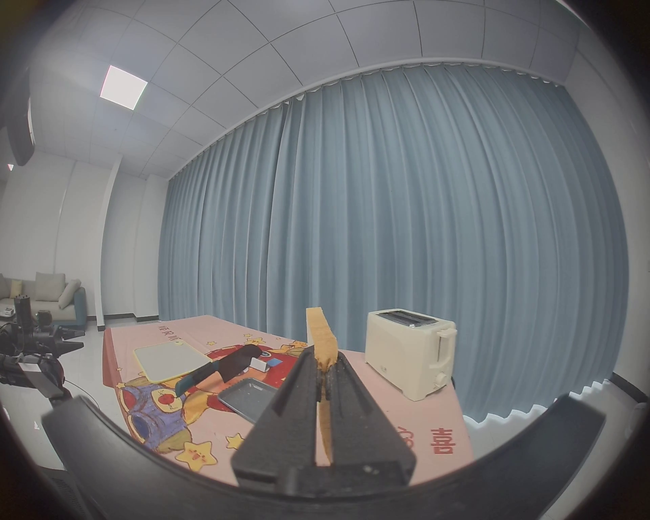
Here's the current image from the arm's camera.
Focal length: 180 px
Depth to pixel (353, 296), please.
Approximately 107 cm.
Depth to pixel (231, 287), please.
Approximately 159 cm.
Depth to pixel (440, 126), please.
Approximately 89 cm.
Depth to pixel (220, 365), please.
Approximately 33 cm.
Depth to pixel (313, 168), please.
Approximately 129 cm.
